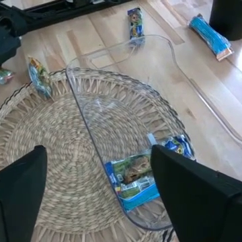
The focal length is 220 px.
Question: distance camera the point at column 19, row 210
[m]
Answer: 0.066 m

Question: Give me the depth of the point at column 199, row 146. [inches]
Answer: 15.2 in

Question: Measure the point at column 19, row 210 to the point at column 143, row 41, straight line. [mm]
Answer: 502 mm

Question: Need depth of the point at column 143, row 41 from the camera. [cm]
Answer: 51.4 cm

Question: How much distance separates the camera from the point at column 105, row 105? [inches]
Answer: 16.5 in

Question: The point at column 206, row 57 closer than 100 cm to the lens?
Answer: yes

